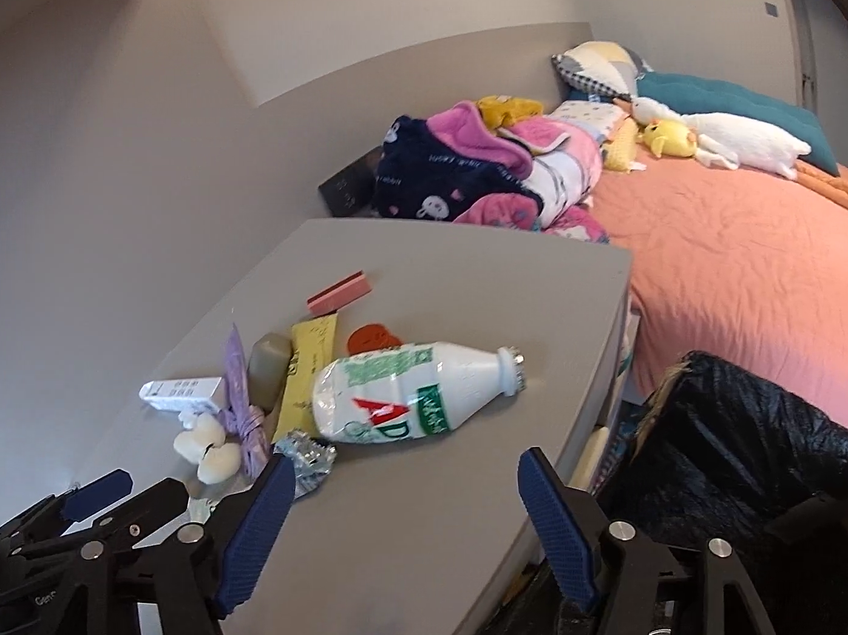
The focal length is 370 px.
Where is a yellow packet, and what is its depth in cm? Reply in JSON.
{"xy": [311, 337], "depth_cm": 32.1}
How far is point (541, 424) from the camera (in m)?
0.225
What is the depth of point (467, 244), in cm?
37.8
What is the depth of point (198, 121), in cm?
37.8
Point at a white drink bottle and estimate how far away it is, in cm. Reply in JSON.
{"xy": [409, 392], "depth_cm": 23.1}
